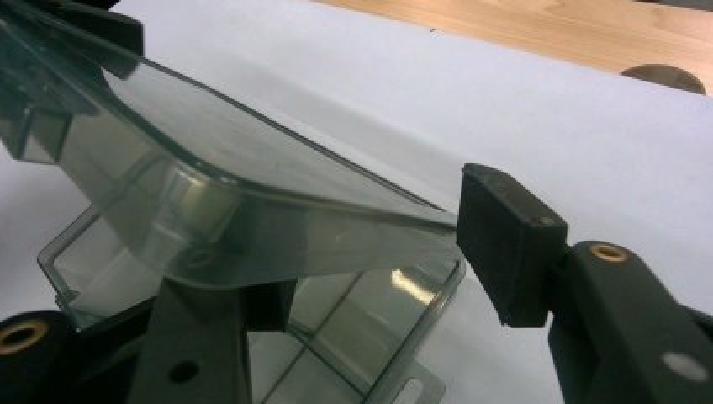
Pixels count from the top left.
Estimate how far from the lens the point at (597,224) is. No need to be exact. 7 inches.
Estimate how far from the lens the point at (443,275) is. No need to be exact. 7 inches.
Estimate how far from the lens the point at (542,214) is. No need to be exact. 3 inches.
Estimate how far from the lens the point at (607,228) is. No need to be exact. 7 inches.
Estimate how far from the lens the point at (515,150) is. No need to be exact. 8 inches.
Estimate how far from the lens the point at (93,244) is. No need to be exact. 9 inches.
